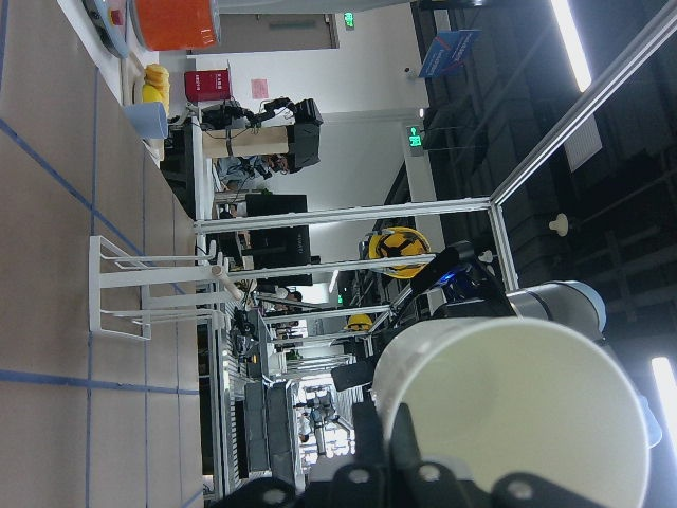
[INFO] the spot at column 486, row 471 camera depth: 7.6 in
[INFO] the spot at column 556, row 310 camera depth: 21.4 in
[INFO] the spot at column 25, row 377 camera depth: 18.9 in
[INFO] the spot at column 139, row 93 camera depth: 47.6 in
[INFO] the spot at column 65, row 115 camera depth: 24.5 in
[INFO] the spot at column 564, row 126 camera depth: 43.2 in
